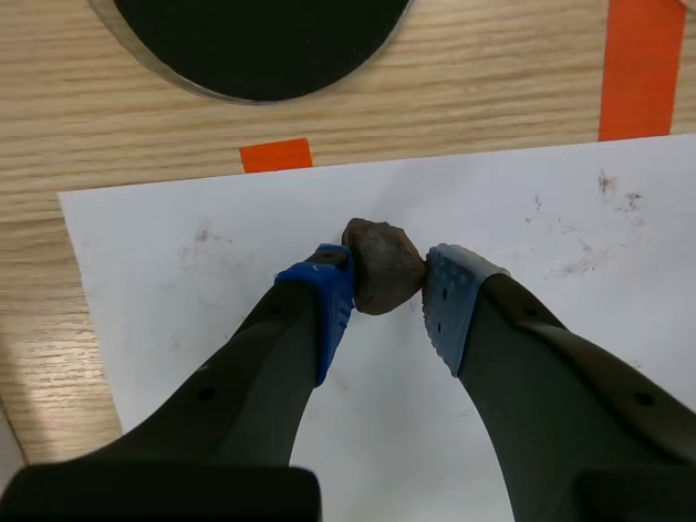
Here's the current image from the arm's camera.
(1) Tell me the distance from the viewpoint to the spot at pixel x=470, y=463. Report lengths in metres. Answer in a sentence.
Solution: As far as I can tell, the spot at pixel x=470, y=463 is 0.157 m from the camera.
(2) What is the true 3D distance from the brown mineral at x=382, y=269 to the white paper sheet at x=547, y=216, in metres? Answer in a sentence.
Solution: Taking depth into account, the brown mineral at x=382, y=269 and the white paper sheet at x=547, y=216 are 0.052 m apart.
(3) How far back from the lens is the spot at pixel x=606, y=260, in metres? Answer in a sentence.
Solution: As far as I can tell, the spot at pixel x=606, y=260 is 0.133 m from the camera.
